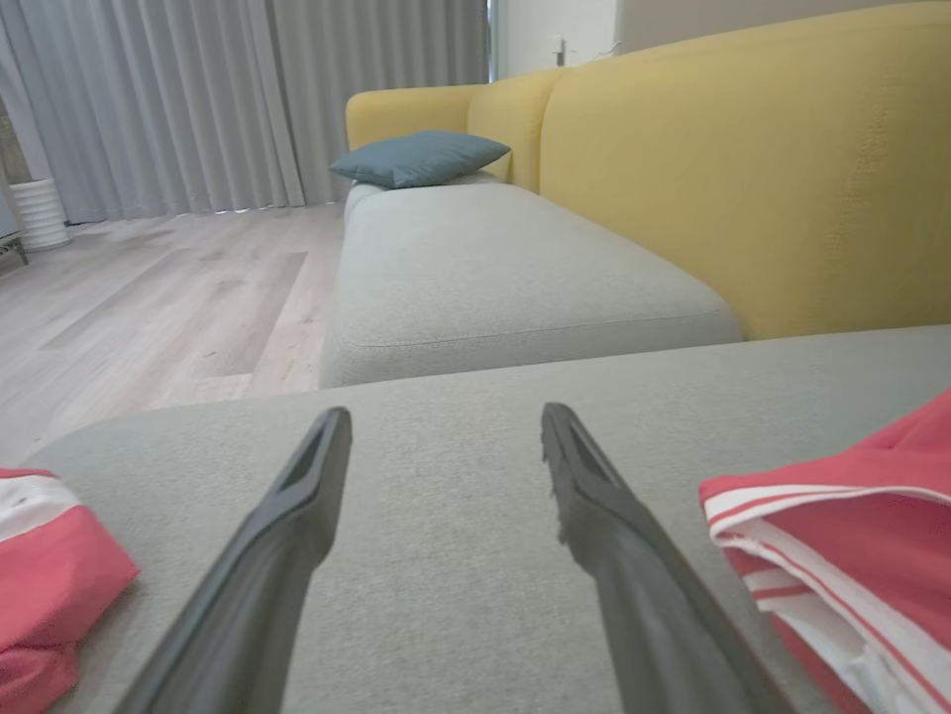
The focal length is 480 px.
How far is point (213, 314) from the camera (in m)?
1.637
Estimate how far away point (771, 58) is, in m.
0.611
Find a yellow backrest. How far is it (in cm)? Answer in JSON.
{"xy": [820, 152], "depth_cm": 53.8}
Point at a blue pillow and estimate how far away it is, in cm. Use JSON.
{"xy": [428, 157], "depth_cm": 157.8}
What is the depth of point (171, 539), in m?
0.270
